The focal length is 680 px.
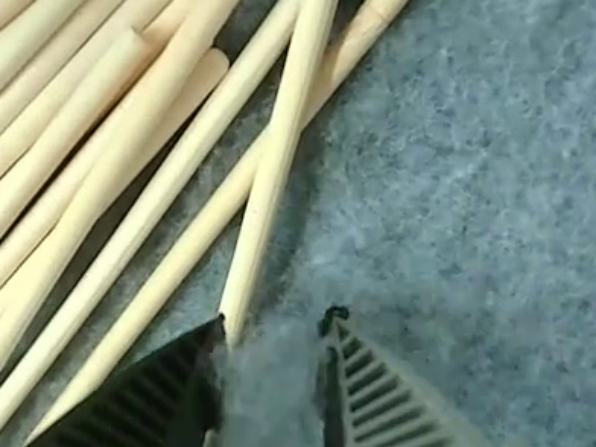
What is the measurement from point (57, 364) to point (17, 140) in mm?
52

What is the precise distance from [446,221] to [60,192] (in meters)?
0.07

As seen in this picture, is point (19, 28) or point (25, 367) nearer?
point (19, 28)

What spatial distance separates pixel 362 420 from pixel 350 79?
5.8 cm

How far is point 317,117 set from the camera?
125 mm

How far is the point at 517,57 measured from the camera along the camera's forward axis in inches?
4.69

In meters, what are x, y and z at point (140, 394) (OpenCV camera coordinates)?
(-0.025, 0.027, 0.107)

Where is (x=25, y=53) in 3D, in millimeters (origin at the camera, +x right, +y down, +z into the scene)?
(-48, -30, 119)

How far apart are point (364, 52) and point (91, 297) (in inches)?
2.82

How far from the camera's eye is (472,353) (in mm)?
135

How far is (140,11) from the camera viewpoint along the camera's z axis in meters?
0.12

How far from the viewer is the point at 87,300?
0.14 metres

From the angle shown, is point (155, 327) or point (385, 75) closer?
point (385, 75)

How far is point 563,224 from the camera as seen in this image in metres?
0.13

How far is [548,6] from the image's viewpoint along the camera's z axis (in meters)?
0.12

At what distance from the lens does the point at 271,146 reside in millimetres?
121

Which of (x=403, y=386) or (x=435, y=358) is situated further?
(x=435, y=358)

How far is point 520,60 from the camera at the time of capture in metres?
0.12

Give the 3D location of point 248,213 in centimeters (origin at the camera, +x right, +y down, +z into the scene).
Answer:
(-0.9, -0.2, 12.6)
